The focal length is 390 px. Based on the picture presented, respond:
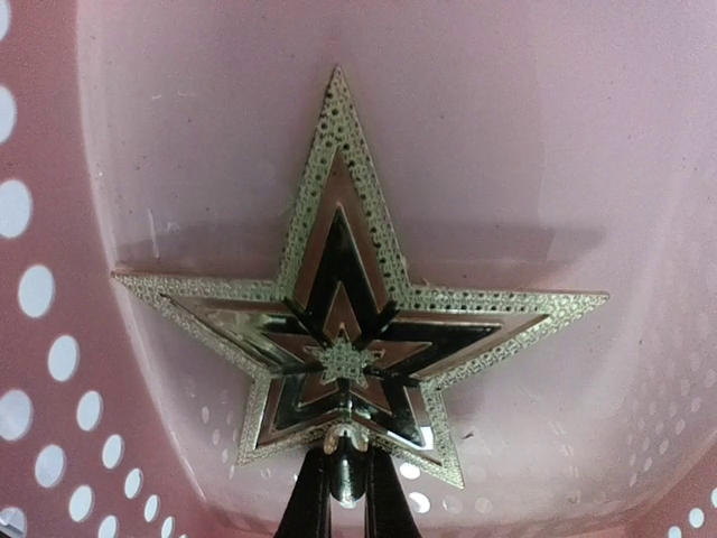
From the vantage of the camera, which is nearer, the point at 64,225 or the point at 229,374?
the point at 64,225

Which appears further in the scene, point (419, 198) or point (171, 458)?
point (171, 458)

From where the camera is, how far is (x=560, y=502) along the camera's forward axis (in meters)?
0.10

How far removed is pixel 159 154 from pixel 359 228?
3.8cm

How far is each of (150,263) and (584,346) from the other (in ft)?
0.30

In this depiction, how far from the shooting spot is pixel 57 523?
54 mm

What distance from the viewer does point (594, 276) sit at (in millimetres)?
63

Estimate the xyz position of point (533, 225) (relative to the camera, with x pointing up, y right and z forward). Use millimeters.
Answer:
(7, 31, 60)

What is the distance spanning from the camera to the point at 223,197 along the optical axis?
0.06 m

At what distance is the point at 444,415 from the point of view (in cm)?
7.9

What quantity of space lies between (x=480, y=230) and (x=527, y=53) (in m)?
0.03

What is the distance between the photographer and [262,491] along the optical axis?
0.10 meters

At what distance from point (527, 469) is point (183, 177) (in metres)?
0.11

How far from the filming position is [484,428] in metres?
0.08

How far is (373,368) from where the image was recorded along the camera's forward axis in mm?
74

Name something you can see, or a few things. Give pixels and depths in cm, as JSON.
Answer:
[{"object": "gold star", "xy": [348, 325], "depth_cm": 7.0}]

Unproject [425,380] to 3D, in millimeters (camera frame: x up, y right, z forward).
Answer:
(-22, 15, 74)
